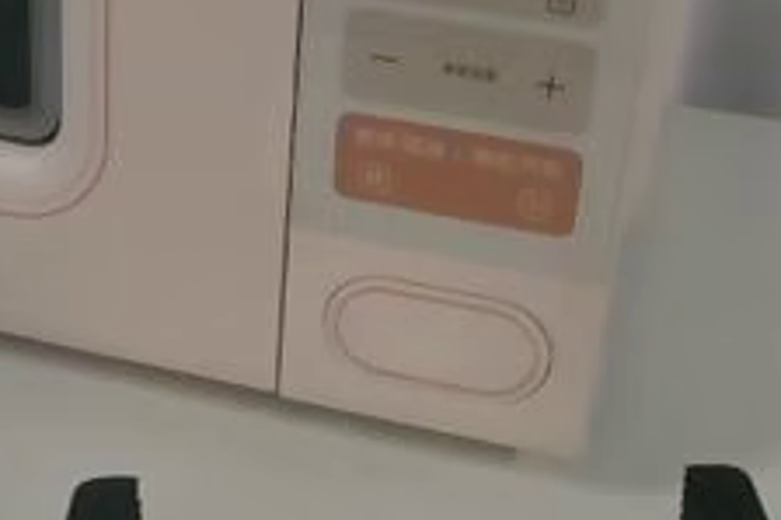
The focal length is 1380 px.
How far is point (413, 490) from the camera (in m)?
0.354
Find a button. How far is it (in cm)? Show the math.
Location: (406, 329)
Edges: (326, 315), (548, 359)
Apparent size = sqrt((548 - 326)^2 + (359 - 315)^2) = 226 px
Actual size ≈ 5.7 cm
Distance = focal length * actual size / apparent size = 1380 * 5.7 / 226 = 34.8 cm
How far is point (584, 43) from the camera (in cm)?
30.6
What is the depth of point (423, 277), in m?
0.338
